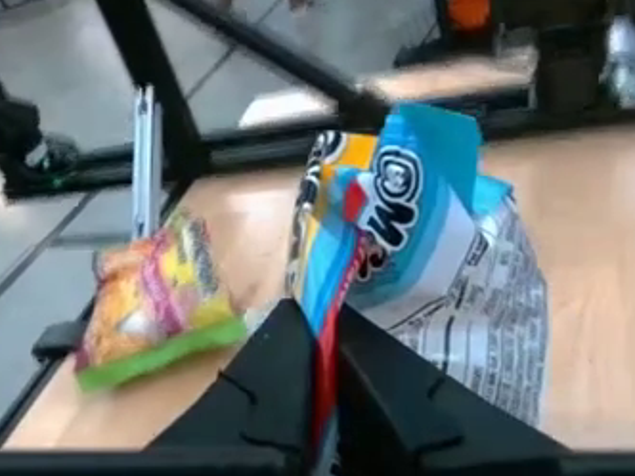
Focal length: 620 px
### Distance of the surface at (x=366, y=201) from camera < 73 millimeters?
no

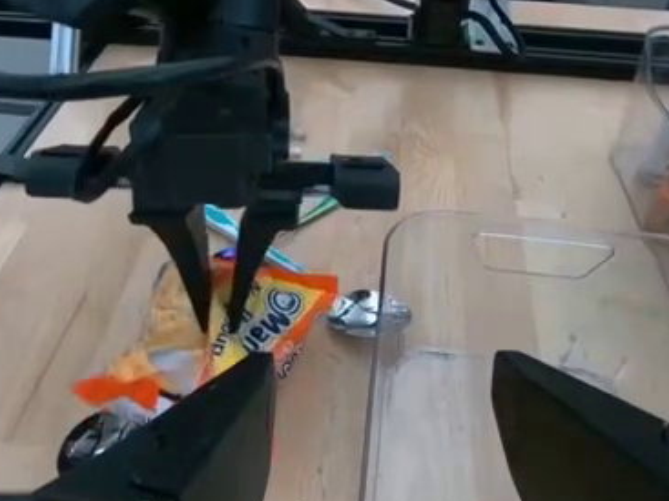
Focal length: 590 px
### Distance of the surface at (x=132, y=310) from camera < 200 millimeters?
no

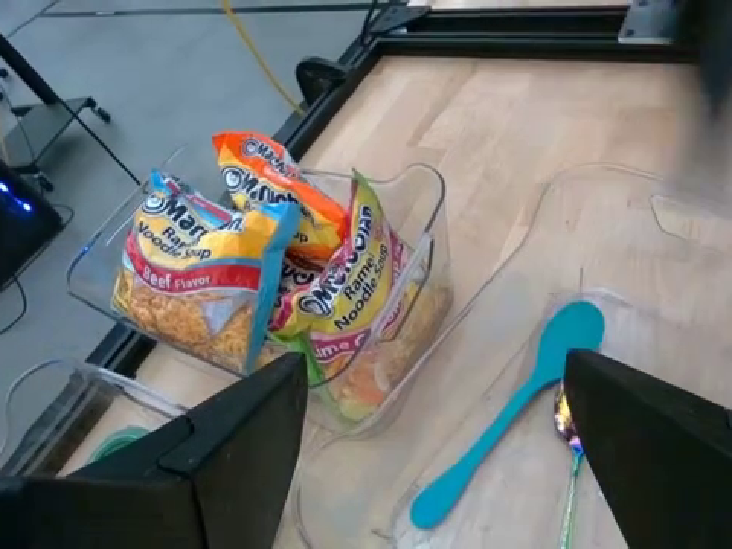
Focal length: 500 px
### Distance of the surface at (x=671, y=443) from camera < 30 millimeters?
no

